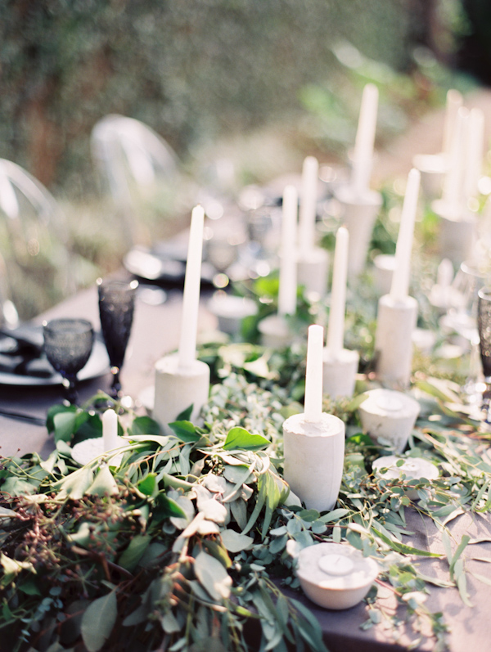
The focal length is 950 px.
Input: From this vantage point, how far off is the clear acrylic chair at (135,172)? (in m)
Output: Approx. 3.18 m.
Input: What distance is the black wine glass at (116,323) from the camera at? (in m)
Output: Approx. 1.39 m.
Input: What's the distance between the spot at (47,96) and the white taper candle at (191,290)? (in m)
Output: Approx. 3.24 m.
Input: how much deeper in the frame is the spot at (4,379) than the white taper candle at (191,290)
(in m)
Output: Approx. 0.22 m.
